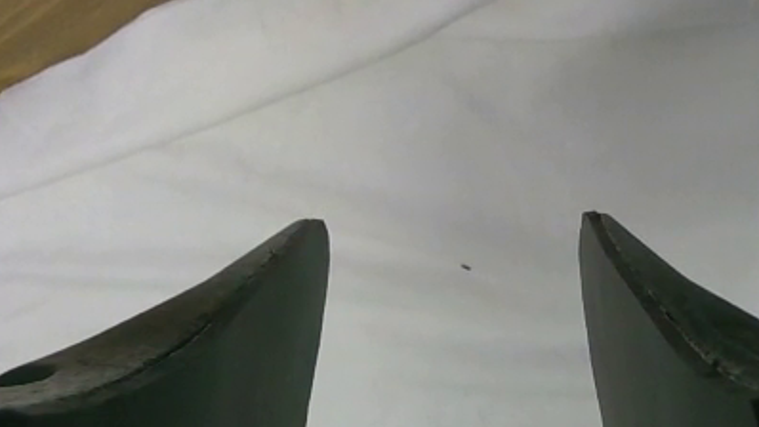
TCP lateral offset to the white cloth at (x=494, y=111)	right: 1.0 cm
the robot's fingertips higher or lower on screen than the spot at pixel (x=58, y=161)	lower
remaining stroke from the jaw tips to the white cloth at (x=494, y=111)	6.4 cm
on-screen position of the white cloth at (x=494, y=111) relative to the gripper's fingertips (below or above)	above
